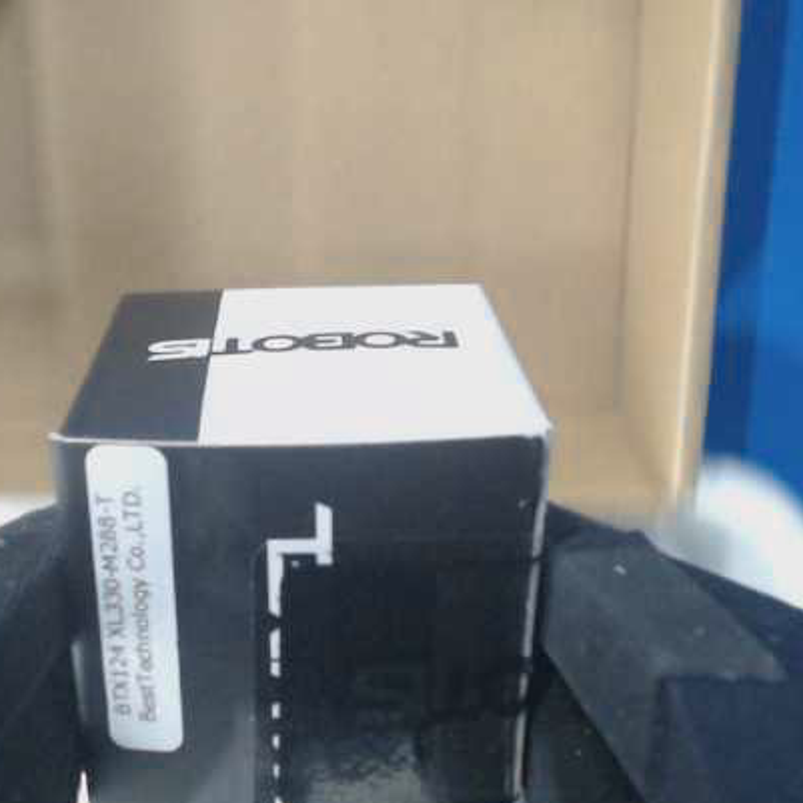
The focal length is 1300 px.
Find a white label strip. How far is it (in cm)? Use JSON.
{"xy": [129, 501], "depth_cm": 12.7}
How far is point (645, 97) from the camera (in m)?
0.301
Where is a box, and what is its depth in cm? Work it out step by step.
Position in the image: (303, 471)
Opposite edges: (75, 590), (533, 590)
Size in the image = 533 − 75 = 458 px
Real size ≈ 4.6 cm
Depth = focal length × real size / size in the image = 1300 × 4.6 / 458 = 13.1 cm
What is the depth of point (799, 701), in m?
0.089
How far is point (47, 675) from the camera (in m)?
0.131
